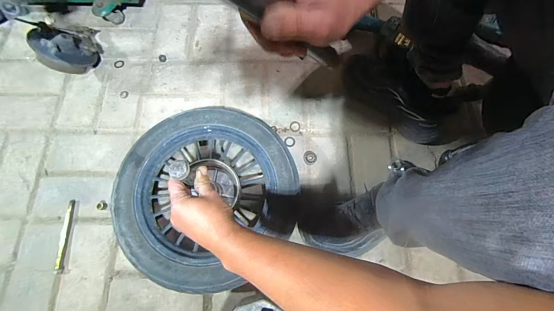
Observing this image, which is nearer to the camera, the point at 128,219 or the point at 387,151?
the point at 128,219

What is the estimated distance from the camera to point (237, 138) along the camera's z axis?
1.756ft

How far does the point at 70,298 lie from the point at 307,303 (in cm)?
52.3

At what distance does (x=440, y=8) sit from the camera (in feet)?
1.377

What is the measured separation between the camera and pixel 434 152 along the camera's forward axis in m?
0.585

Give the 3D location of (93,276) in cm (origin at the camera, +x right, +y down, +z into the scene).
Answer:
(-36.6, 24.1, 51.0)

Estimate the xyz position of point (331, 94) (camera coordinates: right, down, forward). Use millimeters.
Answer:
(134, -151, 636)

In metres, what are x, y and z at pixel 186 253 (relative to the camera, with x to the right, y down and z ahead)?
(-0.166, 0.178, 0.466)

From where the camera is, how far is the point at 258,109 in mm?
622

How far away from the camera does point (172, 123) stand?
52.2cm

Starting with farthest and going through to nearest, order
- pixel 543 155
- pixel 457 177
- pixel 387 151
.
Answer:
1. pixel 387 151
2. pixel 457 177
3. pixel 543 155

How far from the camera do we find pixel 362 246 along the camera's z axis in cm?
49.3

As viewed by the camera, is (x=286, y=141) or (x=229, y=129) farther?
(x=286, y=141)

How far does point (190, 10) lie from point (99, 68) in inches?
11.11

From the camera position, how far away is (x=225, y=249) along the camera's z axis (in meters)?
0.304

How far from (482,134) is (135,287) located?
2.632ft

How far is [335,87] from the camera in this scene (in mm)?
636

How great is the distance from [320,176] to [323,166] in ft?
0.079

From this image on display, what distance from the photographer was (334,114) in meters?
0.619

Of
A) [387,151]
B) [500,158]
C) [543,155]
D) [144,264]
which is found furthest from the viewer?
[387,151]

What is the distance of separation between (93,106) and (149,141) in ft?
0.808

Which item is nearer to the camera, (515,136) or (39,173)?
(515,136)

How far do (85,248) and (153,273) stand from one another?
0.666ft
